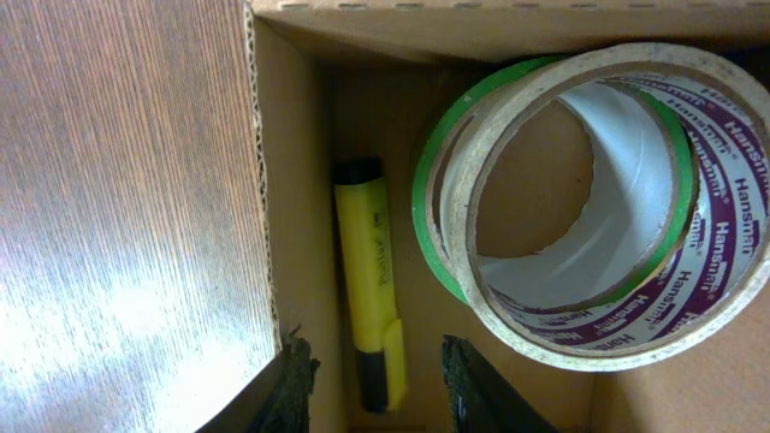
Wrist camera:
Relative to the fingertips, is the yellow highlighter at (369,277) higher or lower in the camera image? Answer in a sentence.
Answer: In the camera image, the yellow highlighter at (369,277) appears higher than the fingertips.
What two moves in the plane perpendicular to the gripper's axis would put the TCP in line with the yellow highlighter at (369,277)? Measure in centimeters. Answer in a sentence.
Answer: Aligning the claw with the yellow highlighter at (369,277) in the end effector's frame takes 0.5 centimetres left and 2.5 centimetres down.
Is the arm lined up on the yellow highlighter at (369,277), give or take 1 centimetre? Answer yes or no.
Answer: No
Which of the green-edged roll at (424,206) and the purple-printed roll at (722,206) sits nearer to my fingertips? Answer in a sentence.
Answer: Checking the green-edged roll at (424,206) against the purple-printed roll at (722,206), the one nearer my gripper is the green-edged roll.
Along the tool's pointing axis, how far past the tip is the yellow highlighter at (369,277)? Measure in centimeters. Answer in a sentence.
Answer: To be level with the yellow highlighter at (369,277), the gripper must still advance 7.3 centimetres.
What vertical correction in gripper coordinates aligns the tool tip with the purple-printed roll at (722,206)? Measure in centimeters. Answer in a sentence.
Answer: The up/down move of the end effector in its own frame that lines it up with the purple-printed roll at (722,206) is 2.5 centimetres up.
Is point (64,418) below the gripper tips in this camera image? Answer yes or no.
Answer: Yes.
